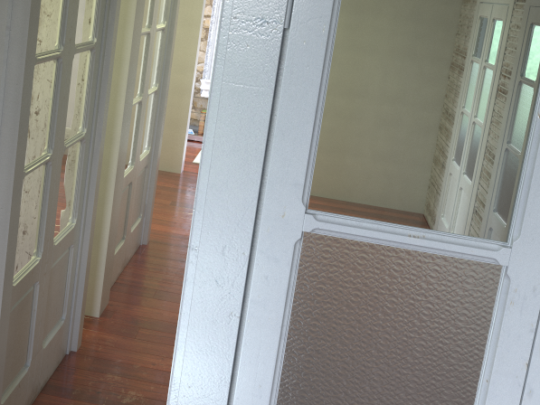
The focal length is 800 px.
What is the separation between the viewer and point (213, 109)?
4.70ft

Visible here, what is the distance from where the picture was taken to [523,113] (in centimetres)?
142

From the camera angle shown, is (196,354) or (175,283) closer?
(196,354)

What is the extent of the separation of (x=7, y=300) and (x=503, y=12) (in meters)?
2.17

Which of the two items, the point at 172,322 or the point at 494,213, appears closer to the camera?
the point at 494,213

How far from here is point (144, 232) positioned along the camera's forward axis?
590 cm

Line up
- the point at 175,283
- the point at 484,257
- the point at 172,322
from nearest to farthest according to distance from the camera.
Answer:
the point at 484,257 < the point at 172,322 < the point at 175,283

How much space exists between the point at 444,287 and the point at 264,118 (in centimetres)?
45

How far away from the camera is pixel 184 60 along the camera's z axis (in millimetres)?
7769

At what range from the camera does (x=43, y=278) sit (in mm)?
3495

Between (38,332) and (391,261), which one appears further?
(38,332)

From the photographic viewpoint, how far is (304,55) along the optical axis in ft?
4.58

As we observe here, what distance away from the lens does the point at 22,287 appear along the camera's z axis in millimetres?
3205

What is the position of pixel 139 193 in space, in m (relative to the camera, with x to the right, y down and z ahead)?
(-0.91, -0.06, 5.56)

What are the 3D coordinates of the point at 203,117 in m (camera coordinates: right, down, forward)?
(-0.82, -1.03, 9.73)

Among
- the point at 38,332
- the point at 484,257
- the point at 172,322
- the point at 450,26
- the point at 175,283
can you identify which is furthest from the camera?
the point at 175,283

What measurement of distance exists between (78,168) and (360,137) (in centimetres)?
260

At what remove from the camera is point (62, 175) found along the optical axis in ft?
24.0

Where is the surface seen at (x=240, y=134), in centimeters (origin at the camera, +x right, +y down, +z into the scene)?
(-5, -12, 143)

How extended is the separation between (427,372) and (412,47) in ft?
1.97

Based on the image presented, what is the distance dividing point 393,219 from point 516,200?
21 centimetres

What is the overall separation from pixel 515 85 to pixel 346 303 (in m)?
0.49

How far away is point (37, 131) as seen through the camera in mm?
4407
